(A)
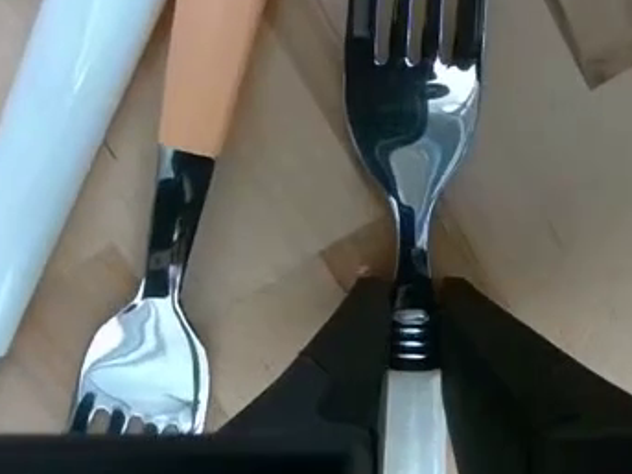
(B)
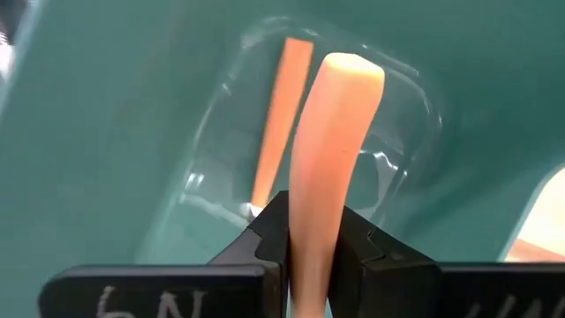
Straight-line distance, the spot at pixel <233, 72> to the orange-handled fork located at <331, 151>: 15 cm.
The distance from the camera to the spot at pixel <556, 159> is 12 cm.
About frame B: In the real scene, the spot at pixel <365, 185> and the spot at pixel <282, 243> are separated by 14 cm, point to point.
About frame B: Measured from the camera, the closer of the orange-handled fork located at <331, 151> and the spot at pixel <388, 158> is the orange-handled fork located at <331, 151>.
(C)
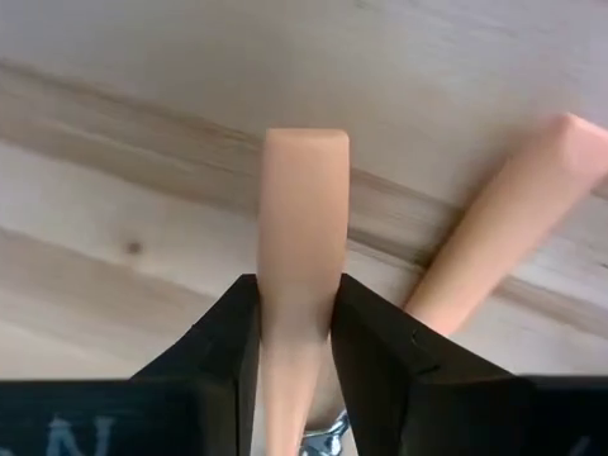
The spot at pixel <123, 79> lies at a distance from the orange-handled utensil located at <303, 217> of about 7 cm.
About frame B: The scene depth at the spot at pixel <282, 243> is 7 cm.
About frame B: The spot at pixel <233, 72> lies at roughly 19 cm from the camera.
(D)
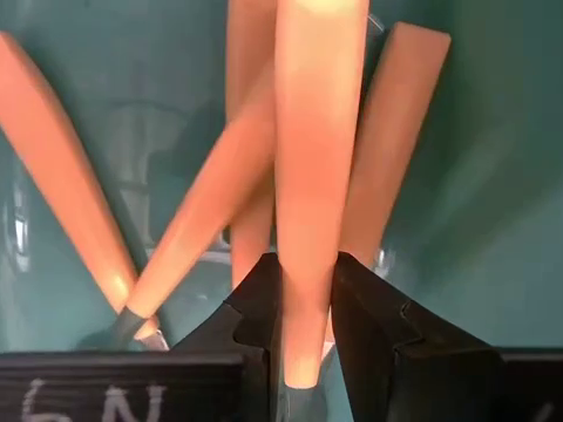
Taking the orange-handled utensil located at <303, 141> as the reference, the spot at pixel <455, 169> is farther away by 5 cm.
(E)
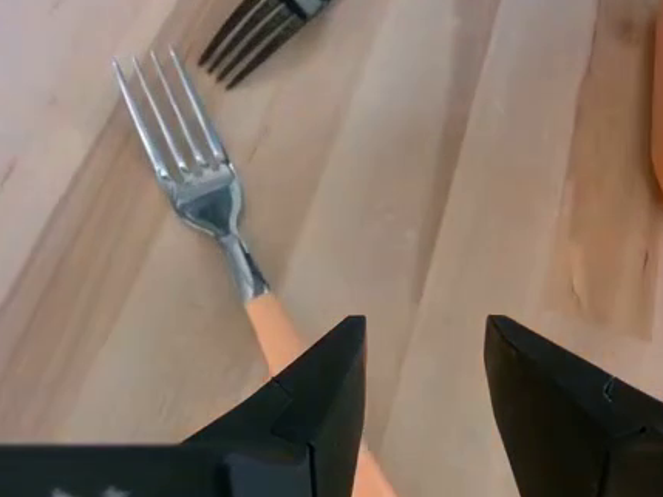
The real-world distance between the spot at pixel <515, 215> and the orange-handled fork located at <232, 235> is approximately 10 cm.
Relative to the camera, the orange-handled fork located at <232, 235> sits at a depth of 17 cm.
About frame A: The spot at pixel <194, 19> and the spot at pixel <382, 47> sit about 3 cm from each other.
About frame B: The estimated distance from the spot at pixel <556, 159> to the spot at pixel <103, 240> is 22 cm.
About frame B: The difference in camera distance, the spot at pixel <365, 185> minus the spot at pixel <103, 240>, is 4 cm.
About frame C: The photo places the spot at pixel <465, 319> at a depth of 15 cm.
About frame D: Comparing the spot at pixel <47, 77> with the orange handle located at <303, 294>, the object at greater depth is the spot at pixel <47, 77>.
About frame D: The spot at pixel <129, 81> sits 13 cm from the camera.
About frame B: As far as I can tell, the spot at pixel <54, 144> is 10 cm from the camera.
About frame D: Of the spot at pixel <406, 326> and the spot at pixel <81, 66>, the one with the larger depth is the spot at pixel <81, 66>.
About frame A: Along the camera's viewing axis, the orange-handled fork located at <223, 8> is 9 cm out.
